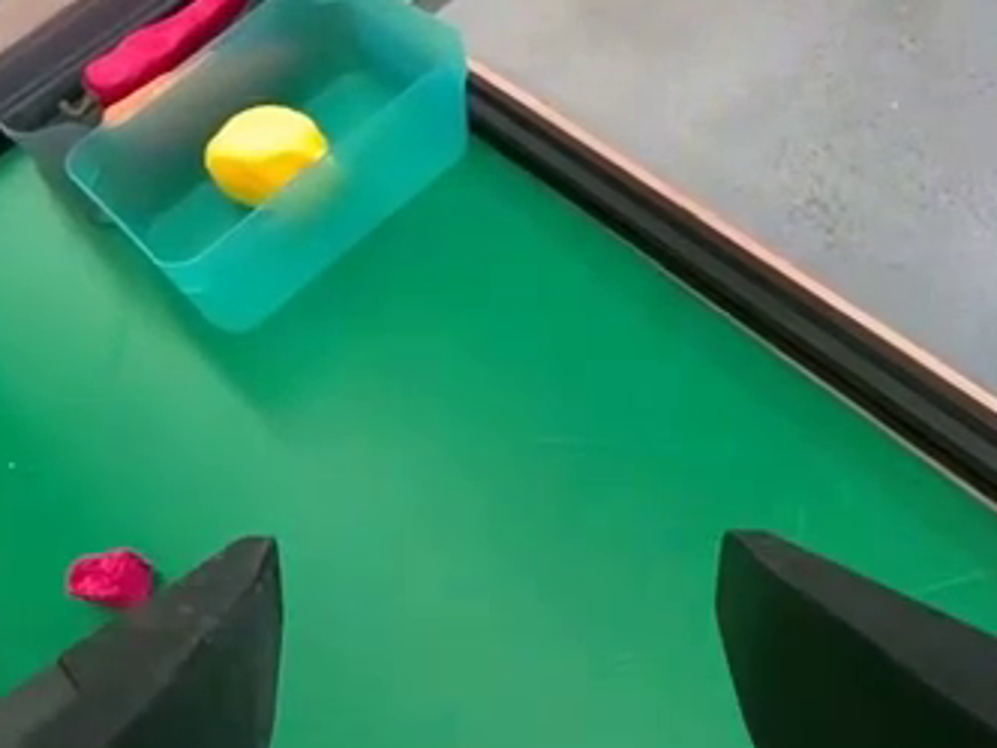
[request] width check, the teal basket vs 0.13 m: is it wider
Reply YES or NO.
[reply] YES
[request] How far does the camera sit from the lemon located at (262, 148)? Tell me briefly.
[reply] Estimated at 0.512 m.
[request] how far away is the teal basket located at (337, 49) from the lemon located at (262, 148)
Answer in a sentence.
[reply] It's about 0.106 m.
